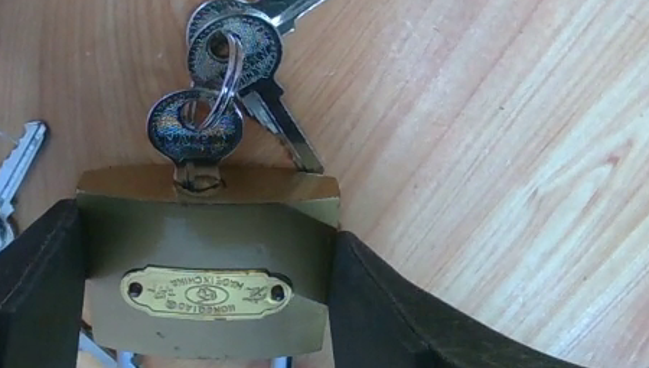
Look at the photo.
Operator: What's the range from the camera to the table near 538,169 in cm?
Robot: 14.9 cm
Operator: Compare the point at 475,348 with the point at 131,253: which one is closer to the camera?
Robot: The point at 475,348
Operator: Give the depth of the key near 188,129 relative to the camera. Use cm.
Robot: 13.2 cm
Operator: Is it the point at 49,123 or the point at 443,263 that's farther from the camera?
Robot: The point at 443,263
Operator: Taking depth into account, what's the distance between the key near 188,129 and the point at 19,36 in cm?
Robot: 4.0 cm
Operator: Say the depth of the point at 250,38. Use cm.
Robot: 12.3 cm
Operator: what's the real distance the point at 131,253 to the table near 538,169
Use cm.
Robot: 9.3 cm
